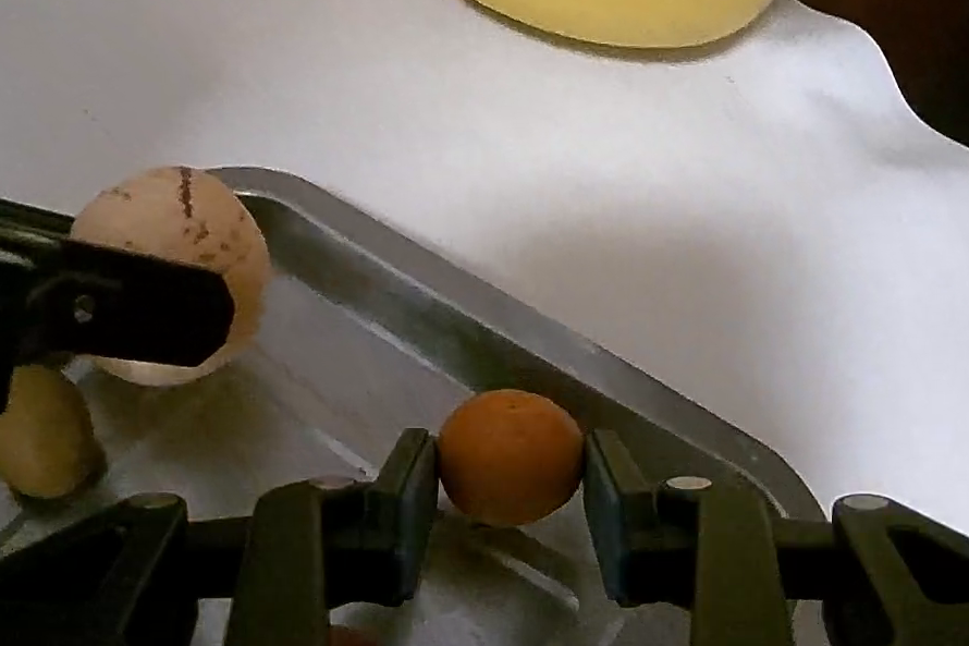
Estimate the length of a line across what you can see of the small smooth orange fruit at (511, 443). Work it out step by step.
Physical span ≈ 2.4 cm
Edges: (511, 390), (511, 526)
Span in pixels = 526 - 390 = 136 px
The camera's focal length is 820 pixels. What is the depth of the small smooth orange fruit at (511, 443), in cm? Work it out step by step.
Distance = focal length · physical span / span in pixels = 820 · 2.4 / 136 = 14.5 cm
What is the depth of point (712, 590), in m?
0.072
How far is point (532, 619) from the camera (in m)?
0.166
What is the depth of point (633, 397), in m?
0.194
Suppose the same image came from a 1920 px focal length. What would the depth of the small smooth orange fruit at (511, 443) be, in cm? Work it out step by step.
Distance = focal length · physical span / span in pixels = 1920 · 2.4 / 136 = 33.9 cm
